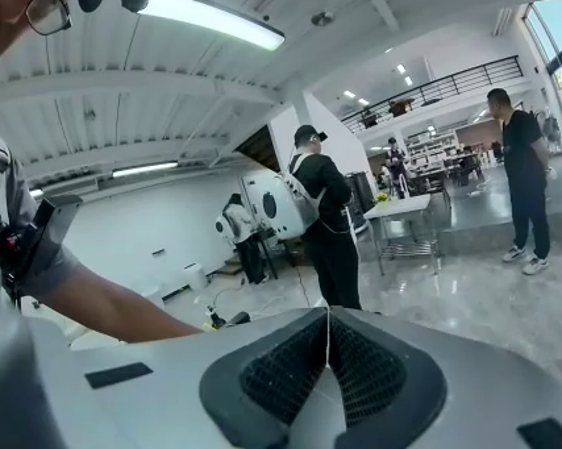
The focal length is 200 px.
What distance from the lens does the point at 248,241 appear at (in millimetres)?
3445

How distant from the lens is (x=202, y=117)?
296.9 cm

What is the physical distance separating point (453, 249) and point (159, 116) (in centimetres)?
428.9

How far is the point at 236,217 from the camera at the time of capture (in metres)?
3.286

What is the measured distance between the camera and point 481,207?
2.026 metres

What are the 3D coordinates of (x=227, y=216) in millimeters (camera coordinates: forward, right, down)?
(3256, -871, -122)

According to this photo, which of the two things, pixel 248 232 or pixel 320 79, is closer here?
pixel 320 79

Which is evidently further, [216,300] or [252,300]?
[216,300]

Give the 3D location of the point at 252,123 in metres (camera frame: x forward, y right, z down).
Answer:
(3.295, -0.557, -1.753)

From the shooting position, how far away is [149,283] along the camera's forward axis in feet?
13.788

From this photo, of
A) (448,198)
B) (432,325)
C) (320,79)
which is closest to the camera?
(432,325)

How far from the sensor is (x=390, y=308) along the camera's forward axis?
5.241ft

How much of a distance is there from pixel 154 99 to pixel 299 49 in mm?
1850

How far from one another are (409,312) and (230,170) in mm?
5515

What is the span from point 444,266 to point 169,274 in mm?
5244

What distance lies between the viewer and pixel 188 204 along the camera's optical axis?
4.938m

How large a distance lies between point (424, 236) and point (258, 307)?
7.704 feet

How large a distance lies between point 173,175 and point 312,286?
403.0 cm

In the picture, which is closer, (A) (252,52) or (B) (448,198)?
(A) (252,52)

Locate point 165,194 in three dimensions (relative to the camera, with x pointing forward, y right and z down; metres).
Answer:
(4.586, -2.775, -0.678)

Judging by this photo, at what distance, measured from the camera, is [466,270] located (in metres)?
1.479

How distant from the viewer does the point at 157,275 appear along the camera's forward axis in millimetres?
4337

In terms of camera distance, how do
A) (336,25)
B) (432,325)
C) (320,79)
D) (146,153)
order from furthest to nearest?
(146,153)
(320,79)
(336,25)
(432,325)
